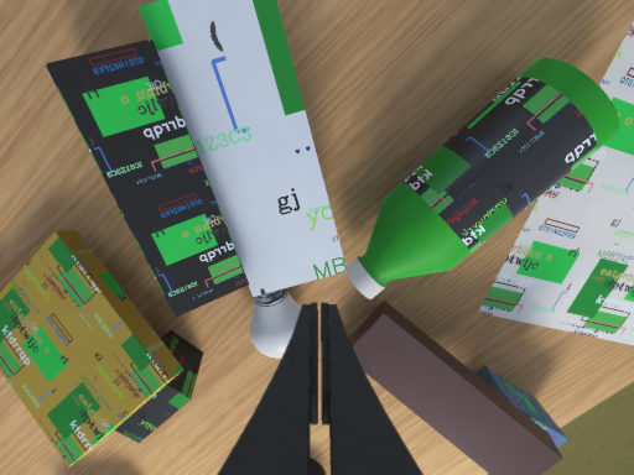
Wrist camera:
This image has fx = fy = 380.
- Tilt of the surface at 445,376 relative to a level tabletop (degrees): 20
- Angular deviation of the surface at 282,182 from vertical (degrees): 90
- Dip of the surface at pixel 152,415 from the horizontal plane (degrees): 0
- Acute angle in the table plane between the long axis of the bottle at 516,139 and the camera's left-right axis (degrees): 44
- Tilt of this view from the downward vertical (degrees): 24
